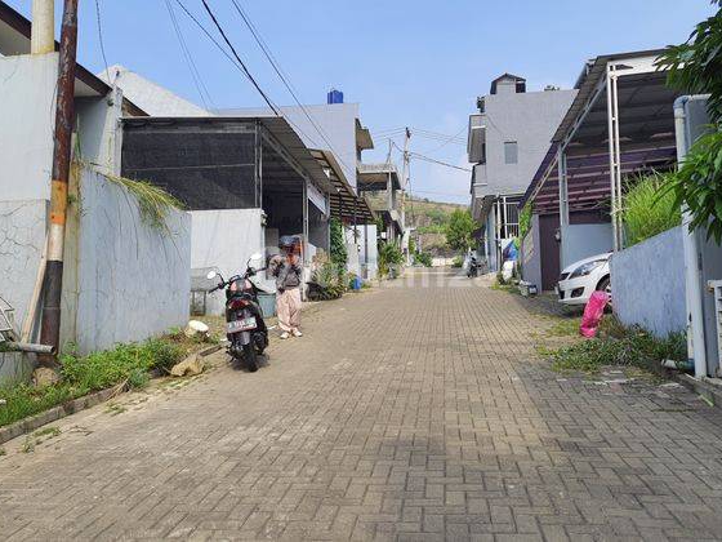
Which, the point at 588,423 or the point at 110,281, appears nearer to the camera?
the point at 588,423

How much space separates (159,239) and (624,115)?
978cm

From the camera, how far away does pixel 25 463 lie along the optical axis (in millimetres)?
4232

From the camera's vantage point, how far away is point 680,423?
454 cm

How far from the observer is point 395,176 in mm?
37365

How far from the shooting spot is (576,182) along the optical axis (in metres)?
17.4

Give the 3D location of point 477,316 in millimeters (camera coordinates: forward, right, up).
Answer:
(12990, 2649, -1037)

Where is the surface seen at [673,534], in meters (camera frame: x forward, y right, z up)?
(2.72, 1.50, -1.26)

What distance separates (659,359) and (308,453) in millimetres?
4437

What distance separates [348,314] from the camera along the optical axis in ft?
46.9

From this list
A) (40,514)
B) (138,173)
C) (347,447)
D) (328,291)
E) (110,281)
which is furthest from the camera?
(328,291)

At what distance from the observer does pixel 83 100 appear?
12.3 meters

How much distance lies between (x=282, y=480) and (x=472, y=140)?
33.7 metres

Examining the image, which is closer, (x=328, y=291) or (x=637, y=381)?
(x=637, y=381)

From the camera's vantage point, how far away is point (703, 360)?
550 cm

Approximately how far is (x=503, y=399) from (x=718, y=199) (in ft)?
8.74

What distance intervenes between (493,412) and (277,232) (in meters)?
16.3

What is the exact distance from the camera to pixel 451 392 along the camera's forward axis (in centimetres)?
584

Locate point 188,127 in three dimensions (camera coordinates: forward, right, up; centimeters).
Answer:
(1371, -407, 340)

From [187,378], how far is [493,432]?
423 cm

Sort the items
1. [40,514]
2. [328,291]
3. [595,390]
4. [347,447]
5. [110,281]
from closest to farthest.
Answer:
[40,514], [347,447], [595,390], [110,281], [328,291]

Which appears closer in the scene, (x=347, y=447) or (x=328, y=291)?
(x=347, y=447)

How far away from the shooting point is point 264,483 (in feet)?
11.7
